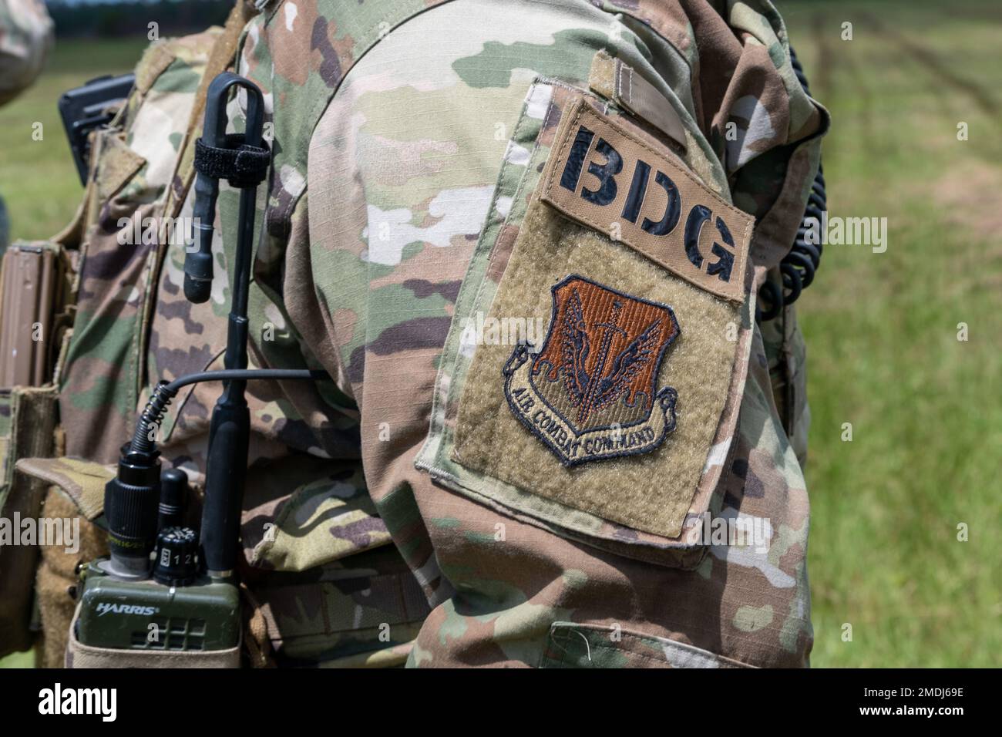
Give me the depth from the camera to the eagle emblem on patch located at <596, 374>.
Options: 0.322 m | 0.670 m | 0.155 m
0.670 m
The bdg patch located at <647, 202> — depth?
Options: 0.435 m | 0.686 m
0.686 m
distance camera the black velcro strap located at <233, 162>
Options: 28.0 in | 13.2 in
28.0 in
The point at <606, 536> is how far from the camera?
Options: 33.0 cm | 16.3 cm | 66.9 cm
66.9 cm
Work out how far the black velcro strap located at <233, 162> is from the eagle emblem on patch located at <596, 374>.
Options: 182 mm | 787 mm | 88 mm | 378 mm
182 mm
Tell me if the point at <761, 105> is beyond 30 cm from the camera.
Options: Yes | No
Yes
